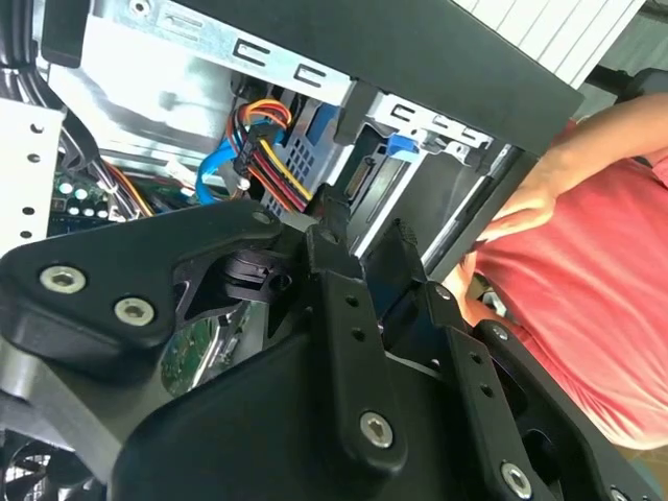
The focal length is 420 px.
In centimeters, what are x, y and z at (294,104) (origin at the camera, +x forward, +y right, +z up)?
(24.2, -2.2, 8.4)

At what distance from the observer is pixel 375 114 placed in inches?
6.50

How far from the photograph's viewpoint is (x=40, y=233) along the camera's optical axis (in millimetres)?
142

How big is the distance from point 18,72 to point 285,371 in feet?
0.45

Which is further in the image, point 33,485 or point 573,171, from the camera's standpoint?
point 573,171

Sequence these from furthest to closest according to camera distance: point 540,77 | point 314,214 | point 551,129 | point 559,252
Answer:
point 559,252, point 551,129, point 540,77, point 314,214

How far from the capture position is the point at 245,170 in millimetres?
182

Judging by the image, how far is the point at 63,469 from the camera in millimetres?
330

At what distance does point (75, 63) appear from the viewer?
109 millimetres

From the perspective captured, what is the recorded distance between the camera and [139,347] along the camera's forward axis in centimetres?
6.3

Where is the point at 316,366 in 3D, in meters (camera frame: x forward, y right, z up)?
(0.076, -0.003, -0.022)

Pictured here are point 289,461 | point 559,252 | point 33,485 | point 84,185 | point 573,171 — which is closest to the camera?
point 289,461

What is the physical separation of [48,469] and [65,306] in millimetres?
368

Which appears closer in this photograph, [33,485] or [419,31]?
[419,31]

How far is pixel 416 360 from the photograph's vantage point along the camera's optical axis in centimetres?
10.7

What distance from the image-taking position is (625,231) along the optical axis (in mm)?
640

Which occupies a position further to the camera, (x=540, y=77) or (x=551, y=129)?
(x=551, y=129)

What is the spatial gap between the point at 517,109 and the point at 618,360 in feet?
2.11

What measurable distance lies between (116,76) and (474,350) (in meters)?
0.28

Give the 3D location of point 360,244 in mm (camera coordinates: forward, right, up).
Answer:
(241, 17, 2)

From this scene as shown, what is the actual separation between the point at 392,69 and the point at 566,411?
12.2 centimetres

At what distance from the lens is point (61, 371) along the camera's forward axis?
0.202 ft

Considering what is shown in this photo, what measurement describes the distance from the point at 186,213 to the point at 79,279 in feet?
0.11
